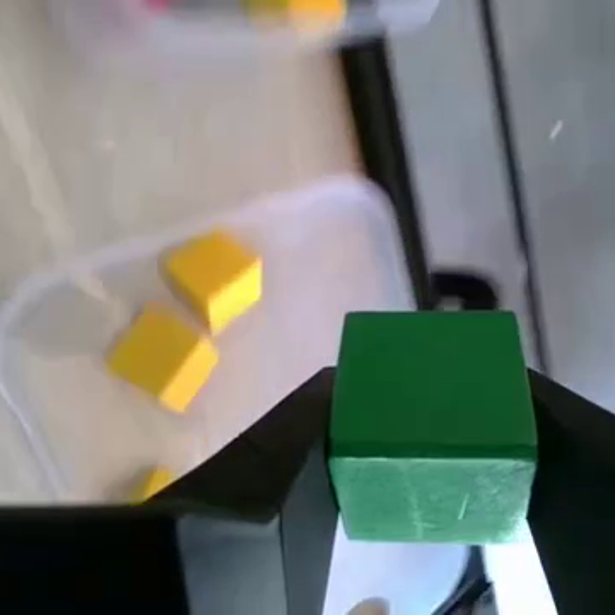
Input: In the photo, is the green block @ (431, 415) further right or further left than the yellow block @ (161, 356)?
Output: Right
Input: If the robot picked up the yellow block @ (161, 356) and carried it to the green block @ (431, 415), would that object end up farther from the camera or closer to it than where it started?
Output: Closer
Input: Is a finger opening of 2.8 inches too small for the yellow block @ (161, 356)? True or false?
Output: False
